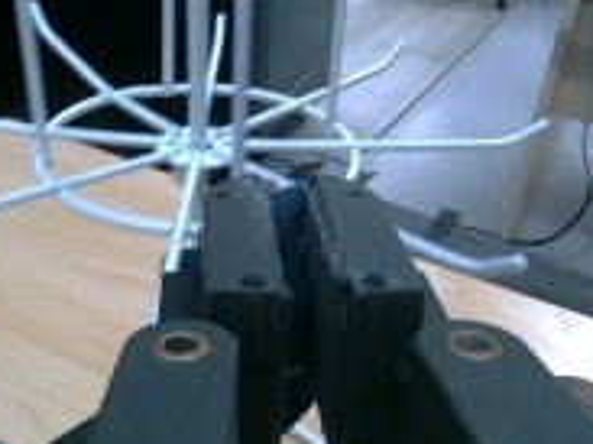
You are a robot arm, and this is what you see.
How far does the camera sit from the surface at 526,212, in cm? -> Approximately 179.7 cm
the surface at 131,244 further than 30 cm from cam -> Yes
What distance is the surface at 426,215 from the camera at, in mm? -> Approximately 1740 mm
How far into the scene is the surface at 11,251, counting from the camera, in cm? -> Approximately 48.7 cm
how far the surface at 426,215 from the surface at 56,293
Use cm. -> Approximately 136.9 cm
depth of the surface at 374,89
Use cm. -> Approximately 232.5 cm
